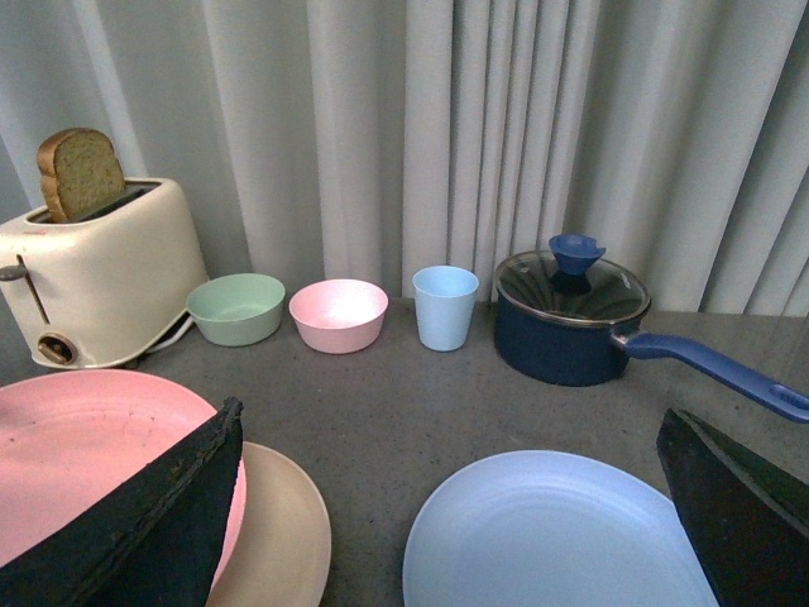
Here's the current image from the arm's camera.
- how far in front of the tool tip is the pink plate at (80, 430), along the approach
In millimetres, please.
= 226
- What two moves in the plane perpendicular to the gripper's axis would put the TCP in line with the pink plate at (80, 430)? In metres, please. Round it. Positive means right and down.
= [-0.27, 0.22]
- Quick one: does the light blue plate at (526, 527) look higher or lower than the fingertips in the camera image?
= lower
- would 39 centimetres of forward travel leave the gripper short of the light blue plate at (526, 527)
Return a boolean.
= false
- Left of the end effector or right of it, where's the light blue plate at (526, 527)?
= right
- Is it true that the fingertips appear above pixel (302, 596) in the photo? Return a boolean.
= true
